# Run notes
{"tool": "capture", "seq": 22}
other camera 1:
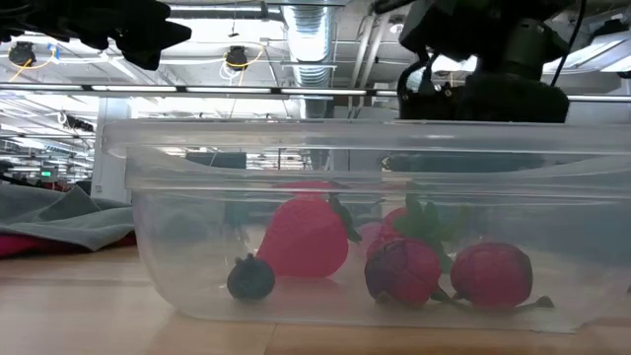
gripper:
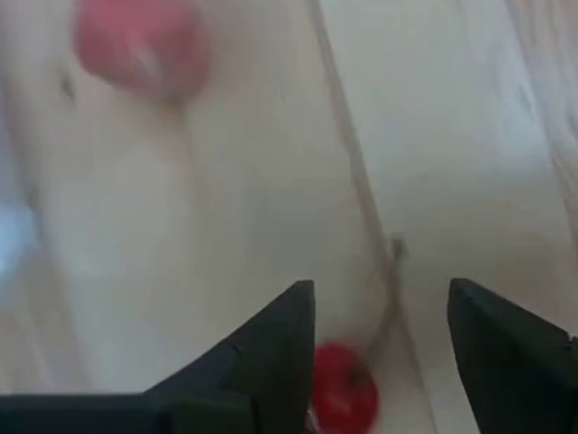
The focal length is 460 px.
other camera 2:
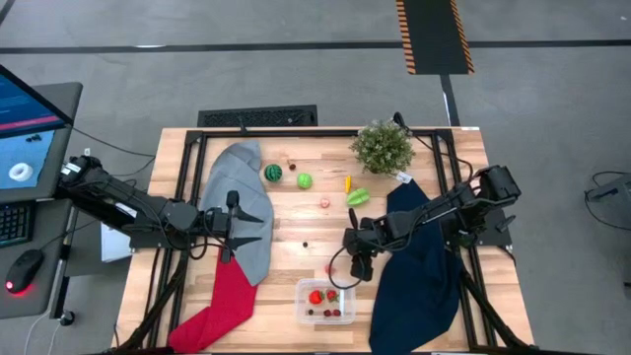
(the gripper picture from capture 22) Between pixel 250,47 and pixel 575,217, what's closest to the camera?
Pixel 575,217, it seems.

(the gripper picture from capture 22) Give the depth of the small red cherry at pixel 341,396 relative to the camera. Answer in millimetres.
About 105 mm from the camera.

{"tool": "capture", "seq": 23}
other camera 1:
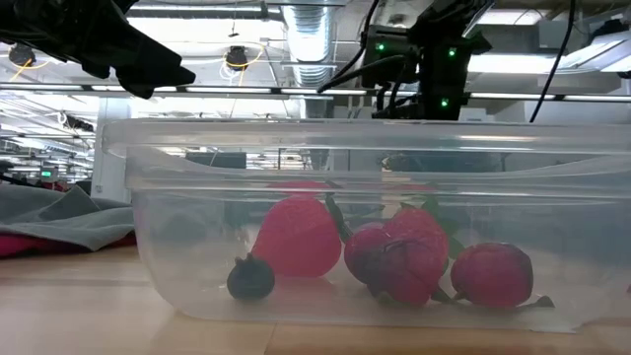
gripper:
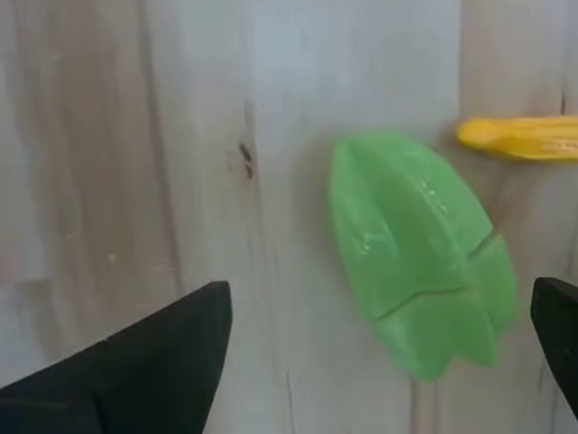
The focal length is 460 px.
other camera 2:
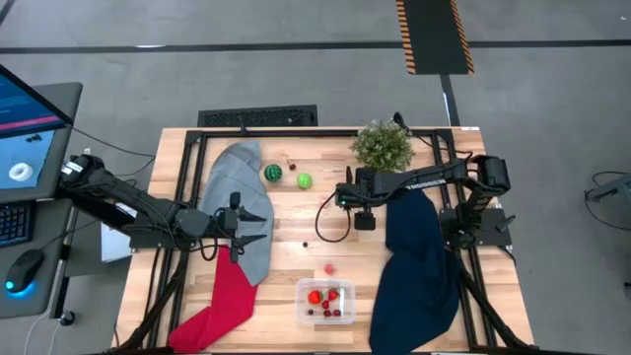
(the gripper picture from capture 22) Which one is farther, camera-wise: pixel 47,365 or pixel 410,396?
That would be pixel 47,365.

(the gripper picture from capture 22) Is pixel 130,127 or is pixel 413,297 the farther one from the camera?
Pixel 130,127 is the more distant one.

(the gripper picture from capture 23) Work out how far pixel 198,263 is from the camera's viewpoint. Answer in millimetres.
About 144 mm.

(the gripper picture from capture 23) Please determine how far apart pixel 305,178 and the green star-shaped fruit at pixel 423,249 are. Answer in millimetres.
About 44 mm apart.

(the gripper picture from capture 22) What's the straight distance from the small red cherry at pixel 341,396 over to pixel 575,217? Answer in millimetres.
69 mm

